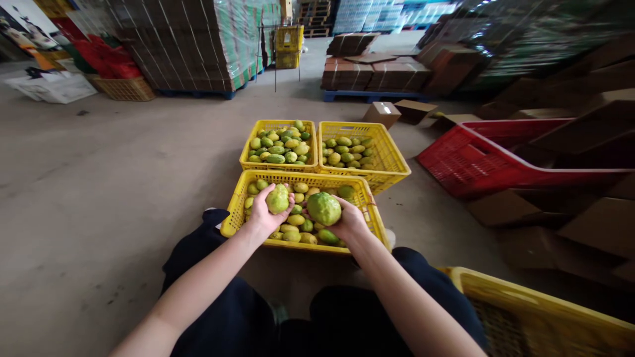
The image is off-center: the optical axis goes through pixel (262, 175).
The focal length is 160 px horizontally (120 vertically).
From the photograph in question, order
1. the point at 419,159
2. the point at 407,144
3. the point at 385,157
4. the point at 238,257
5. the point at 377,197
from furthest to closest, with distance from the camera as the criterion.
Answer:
the point at 407,144, the point at 419,159, the point at 377,197, the point at 385,157, the point at 238,257

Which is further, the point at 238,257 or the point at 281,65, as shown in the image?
the point at 281,65

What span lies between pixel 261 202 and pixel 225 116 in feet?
5.198

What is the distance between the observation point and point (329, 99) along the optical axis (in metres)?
1.593

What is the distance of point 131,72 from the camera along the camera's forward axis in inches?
66.31

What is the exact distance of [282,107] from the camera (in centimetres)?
161.9

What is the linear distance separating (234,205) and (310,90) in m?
2.068

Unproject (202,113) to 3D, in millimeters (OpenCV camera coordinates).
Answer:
(-648, -878, 1686)

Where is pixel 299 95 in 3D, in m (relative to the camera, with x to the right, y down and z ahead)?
(0.422, -1.204, 1.798)

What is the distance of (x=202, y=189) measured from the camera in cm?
92.6

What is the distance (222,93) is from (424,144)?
6.786 feet

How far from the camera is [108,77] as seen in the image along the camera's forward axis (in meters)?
1.724

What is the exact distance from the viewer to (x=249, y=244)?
10.57 inches

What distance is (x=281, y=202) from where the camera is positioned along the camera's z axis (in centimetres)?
30.5

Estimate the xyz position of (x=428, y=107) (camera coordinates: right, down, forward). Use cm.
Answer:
(141.3, -76.2, 134.0)

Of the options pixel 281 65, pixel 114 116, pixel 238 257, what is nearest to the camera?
pixel 238 257

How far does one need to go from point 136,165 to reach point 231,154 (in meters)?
0.688

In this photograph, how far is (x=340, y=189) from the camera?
0.670 m

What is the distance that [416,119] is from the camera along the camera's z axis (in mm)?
1359

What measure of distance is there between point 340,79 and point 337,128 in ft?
3.254

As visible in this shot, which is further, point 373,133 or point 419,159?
point 419,159

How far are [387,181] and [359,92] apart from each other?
1443 mm
